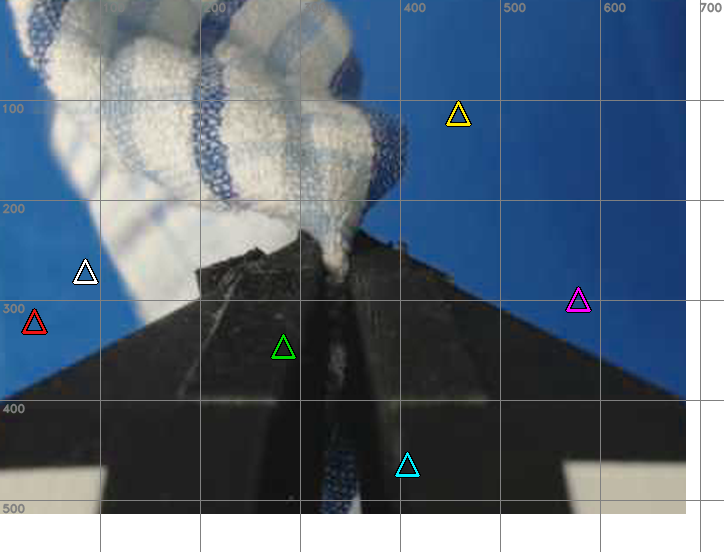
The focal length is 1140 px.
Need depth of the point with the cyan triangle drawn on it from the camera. 83 mm
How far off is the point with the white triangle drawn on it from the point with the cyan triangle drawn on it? 350 mm
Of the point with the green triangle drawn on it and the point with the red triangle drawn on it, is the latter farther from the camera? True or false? True
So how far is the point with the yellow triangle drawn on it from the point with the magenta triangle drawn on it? 85 mm
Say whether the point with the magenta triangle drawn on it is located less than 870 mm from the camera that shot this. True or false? True
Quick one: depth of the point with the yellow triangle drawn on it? 441 mm
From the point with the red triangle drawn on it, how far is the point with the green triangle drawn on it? 326 mm
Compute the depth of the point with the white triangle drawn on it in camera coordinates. 418 mm
